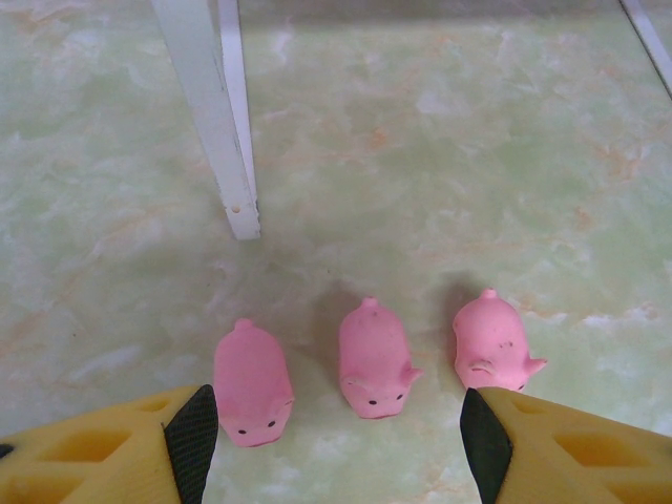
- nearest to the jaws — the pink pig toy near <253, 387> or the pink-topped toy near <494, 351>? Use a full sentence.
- Of the pink pig toy near <253, 387> and the pink-topped toy near <494, 351>, the manipulator's fingertips sit nearer to the pink pig toy.
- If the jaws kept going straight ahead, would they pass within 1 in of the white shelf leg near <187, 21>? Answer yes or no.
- No.
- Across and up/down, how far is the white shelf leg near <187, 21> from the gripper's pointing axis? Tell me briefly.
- The gripper should go 1 in left and 3 in up.
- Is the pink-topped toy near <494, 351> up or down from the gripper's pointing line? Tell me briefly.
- The gripper should go down.
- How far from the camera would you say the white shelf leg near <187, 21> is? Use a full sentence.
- The estimated depth of the white shelf leg near <187, 21> from the camera is 4 in.
